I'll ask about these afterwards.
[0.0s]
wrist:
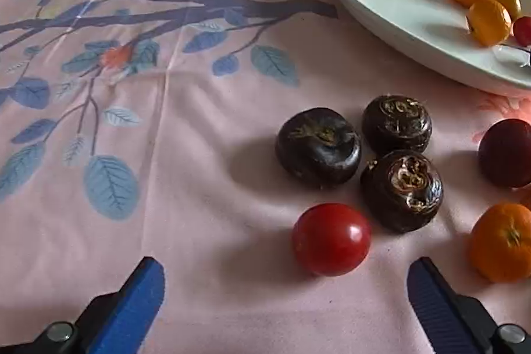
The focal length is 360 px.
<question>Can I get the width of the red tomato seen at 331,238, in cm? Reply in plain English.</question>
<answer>I'd put it at 3.2 cm.</answer>
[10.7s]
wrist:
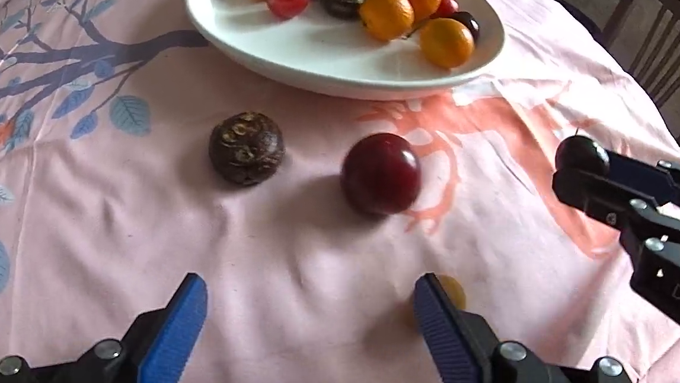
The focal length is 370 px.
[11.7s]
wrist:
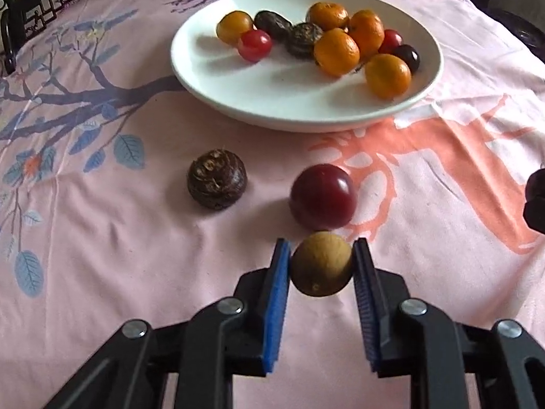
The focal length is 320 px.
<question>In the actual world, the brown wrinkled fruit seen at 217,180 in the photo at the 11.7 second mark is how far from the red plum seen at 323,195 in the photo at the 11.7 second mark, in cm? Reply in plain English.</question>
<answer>I'd say 6.6 cm.</answer>
